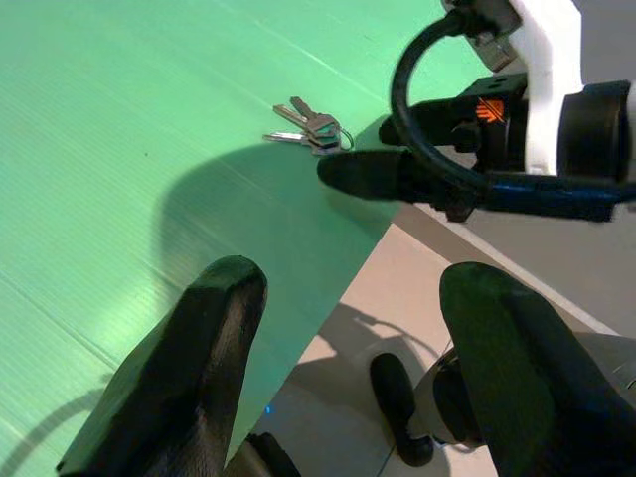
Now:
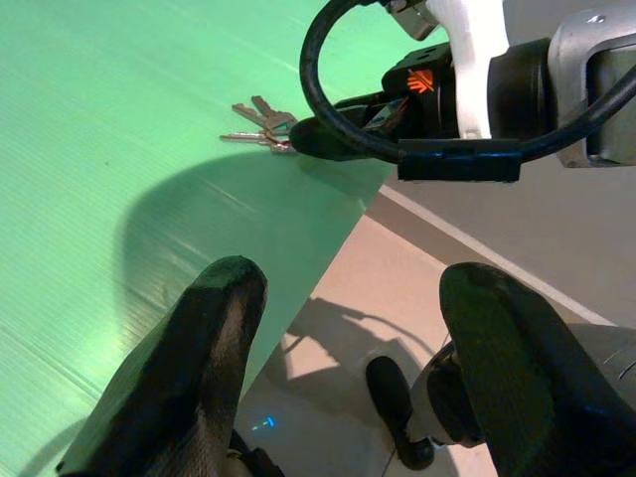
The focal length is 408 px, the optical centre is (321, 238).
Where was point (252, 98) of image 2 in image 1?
[292, 99]
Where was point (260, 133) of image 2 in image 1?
[302, 134]
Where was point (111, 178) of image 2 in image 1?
[152, 171]
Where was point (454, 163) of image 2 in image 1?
moved
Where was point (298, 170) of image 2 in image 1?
hidden
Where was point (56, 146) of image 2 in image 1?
[98, 135]
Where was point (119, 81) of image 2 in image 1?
[161, 72]
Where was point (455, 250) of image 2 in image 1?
[467, 253]
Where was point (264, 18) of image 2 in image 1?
[306, 14]
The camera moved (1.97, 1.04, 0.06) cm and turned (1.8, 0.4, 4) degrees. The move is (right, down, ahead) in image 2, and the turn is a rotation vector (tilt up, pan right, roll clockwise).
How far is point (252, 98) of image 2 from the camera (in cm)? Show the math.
In image 1: (292, 99)
Lens distortion: small
With the camera's turn undone = (292, 99) rotated by (-1.8, -0.4, -4) degrees = (280, 115)
Parallax in x = 280 - 252 = 28 px
Pixels from centre = 280 - 321 = -41 px
Depth = (focal length · move right - pixels from centre · move ahead) / parallax = (408 · 1.97 - (-41) · 0.06) / 28 = (803.76 - (-2.46)) / 28 = 806.22 / 28 = 28.8 cm
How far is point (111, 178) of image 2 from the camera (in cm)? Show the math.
In image 1: (152, 171)
Lens distortion: small
With the camera's turn undone = (152, 171) rotated by (-1.8, -0.4, -4) degrees = (146, 196)
Parallax in x = 146 - 111 = 35 px
Pixels from centre = 146 - 321 = -175 px
Depth = (focal length · move right - pixels from centre · move ahead) / parallax = (408 · 1.97 - (-175) · 0.06) / 35 = (803.76 - (-10.5)) / 35 = 814.26 / 35 = 23.3 cm
